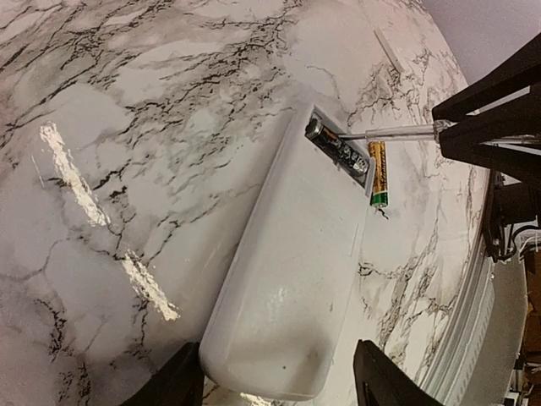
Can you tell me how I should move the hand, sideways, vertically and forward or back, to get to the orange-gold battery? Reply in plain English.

Travel 0.059 m right, 0.027 m up and 0.087 m forward.

